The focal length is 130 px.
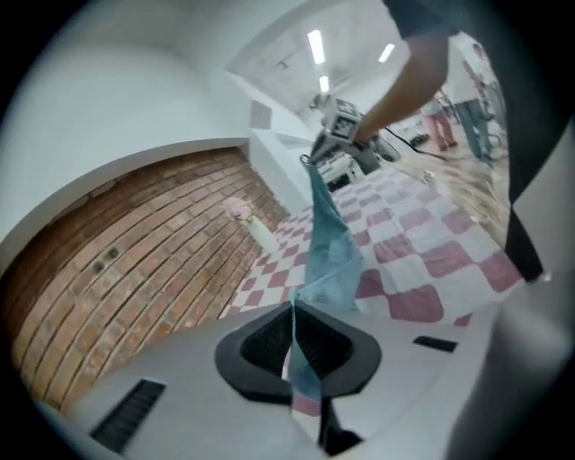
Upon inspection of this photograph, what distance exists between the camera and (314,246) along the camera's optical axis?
0.407 m

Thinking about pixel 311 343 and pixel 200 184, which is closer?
pixel 311 343

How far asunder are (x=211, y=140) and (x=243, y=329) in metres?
0.903

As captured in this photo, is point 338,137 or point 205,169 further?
point 205,169

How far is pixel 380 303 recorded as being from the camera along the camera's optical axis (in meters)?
0.197

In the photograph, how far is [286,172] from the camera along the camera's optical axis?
1044 mm

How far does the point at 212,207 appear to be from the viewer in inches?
25.13

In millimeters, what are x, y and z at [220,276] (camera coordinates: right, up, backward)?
(-308, -191, -543)

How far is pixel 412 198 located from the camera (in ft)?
1.059

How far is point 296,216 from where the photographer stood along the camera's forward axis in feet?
2.939

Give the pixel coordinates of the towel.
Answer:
(332, 255)

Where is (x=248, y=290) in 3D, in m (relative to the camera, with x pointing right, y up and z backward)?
(-0.169, -0.232, -0.507)

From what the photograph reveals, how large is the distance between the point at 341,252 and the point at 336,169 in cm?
139.6

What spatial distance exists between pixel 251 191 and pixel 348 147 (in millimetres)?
762

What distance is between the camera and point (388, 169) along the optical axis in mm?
572

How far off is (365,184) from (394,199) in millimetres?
264

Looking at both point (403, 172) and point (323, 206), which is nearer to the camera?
point (323, 206)

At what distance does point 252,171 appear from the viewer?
3.391 feet
